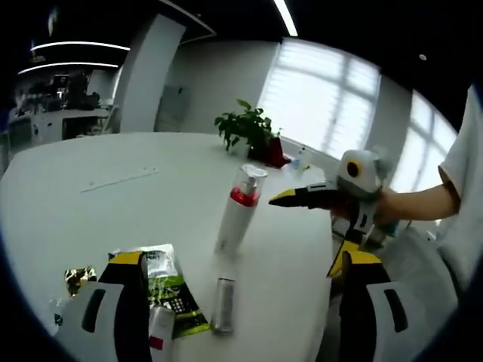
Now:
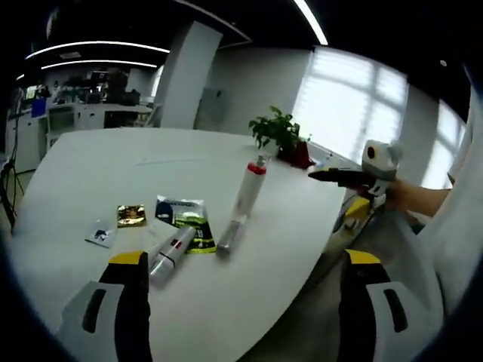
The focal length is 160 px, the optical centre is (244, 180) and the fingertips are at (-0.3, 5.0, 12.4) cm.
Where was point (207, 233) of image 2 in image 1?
[189, 301]
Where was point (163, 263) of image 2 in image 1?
out of view
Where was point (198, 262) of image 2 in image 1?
[192, 350]
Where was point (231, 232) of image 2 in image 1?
[226, 302]
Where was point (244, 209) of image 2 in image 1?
[229, 251]
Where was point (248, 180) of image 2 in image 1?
[233, 213]
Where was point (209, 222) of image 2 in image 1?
[187, 282]
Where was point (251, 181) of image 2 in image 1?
[237, 214]
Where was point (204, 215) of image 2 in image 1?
[178, 269]
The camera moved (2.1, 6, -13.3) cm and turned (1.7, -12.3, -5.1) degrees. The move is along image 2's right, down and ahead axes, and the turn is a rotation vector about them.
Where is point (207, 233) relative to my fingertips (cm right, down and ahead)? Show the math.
Same point in image 1: (189, 301)
Lens distortion: too large to triangulate
Depth by eye: about 30.4 cm
Right of the camera: about -7.6 cm
Down from the camera: about 10.6 cm
Offset = (right, down, depth) - fingertips = (-7.6, 10.6, 30.4) - (-0.3, 5.0, 12.4) = (-7.3, 5.6, 18.0) cm
Is that point where the fingertips would close? no
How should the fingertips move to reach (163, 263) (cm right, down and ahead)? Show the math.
Same point in image 1: out of view, so can't triangulate
Depth by eye: about 18.4 cm
Right of the camera: about -11.6 cm
Down from the camera: about 11.8 cm
Offset = (right, down, depth) - fingertips = (-11.6, 11.8, 18.4) - (-0.3, 5.0, 12.4) = (-11.3, 6.8, 6.0) cm
Is that point where the fingertips would close? no
